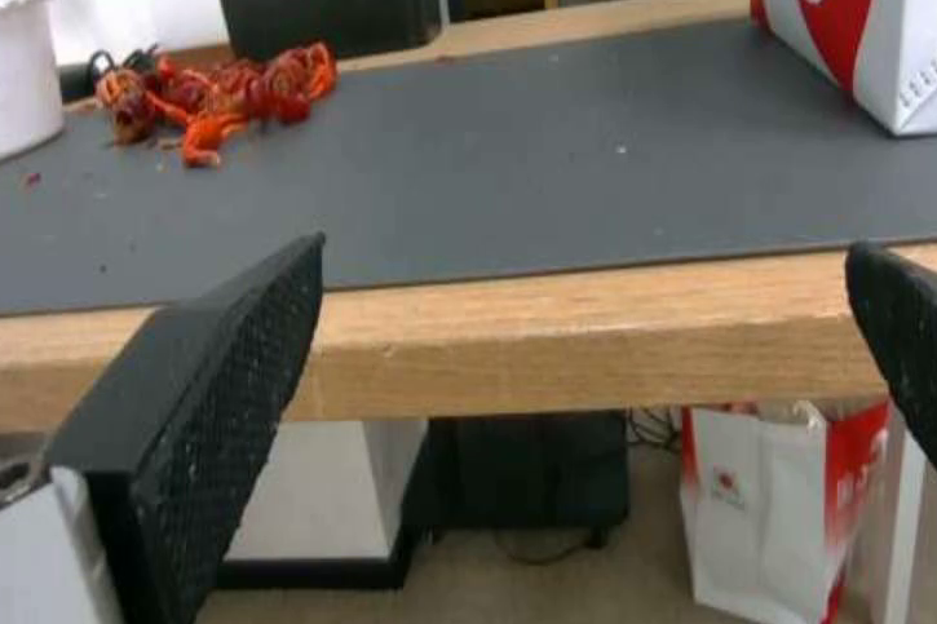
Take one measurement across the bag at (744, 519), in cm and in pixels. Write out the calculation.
Physical size: about 25.0 cm
Edges: (684, 517), (857, 523)
Size in the image = sqrt((857 - 684)^2 + (523 - 517)^2) = 173 px
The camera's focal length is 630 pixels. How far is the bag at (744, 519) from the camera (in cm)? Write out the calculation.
Depth = focal length * physical size / size in the image = 630 * 25.0 / 173 = 91.0 cm
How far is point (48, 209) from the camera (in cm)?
37.0
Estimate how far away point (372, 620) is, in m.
1.09
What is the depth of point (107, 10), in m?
0.89
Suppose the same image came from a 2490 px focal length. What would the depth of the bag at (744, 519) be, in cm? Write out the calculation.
Depth = focal length * physical size / size in the image = 2490 * 25.0 / 173 = 359.8 cm
